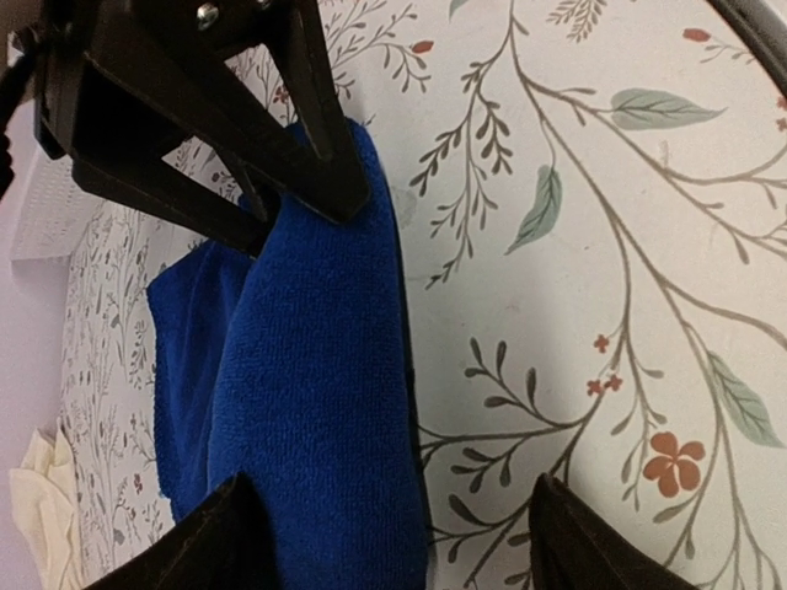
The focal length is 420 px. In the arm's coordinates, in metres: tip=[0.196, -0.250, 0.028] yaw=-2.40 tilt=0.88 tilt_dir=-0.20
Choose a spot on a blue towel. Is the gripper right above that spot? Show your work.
Blue towel: at (301, 406)
Spot straight below the gripper: (391, 501)
Gap right in the picture ≈ -0.013 m
Gap up in the picture ≈ 0.024 m
Picture right, in the arm's axes = (cos(yaw), sin(yaw)) = (cos(-2.40), sin(-2.40)) = (-0.737, -0.675)
Picture up, in the arm's axes = (-sin(yaw), cos(yaw)) = (0.675, -0.737)
Move = gap right * picture right + gap up * picture up = -0.013 * (-0.737, -0.675) + 0.024 * (0.675, -0.737) = (0.026, -0.009) m
New position = tip + move = (0.196, -0.250) + (0.026, -0.009) = (0.222, -0.259) m
Length of the move = sqrt(0.026^2 + (-0.009)^2) = 0.028 m
Lined up (within 0.02 m)? 0.028 >= 0.02, so no
